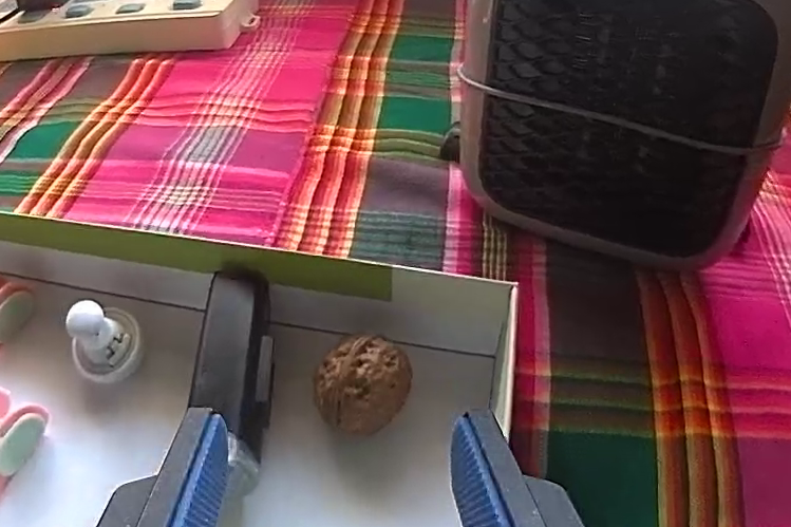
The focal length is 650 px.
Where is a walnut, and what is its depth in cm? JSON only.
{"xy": [364, 376], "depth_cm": 17.7}
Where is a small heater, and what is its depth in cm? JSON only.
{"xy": [634, 29], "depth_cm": 17.5}
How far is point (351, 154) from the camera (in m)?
0.29
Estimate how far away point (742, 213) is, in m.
0.19
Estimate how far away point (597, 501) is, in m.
0.17
